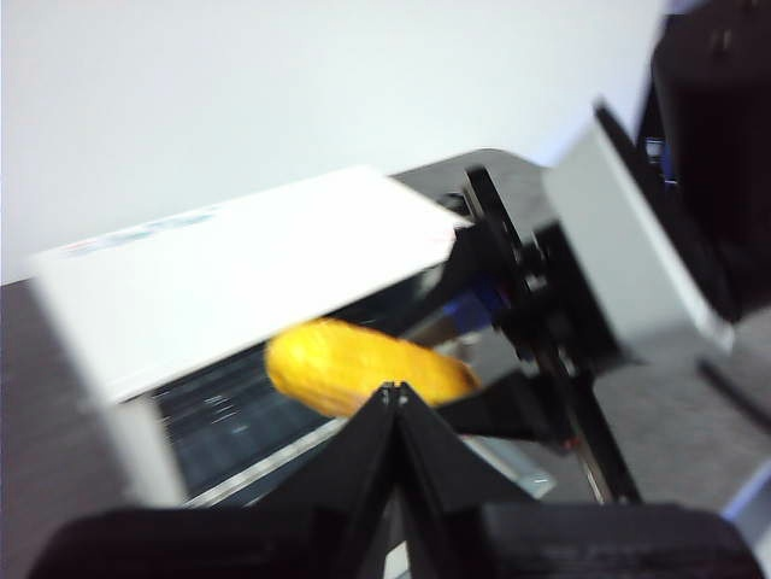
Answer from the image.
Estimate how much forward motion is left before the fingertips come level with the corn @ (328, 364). 0.098 metres forward.
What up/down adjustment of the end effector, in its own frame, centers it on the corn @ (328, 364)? 0.038 metres down.
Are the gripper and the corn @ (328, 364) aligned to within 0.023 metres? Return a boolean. false
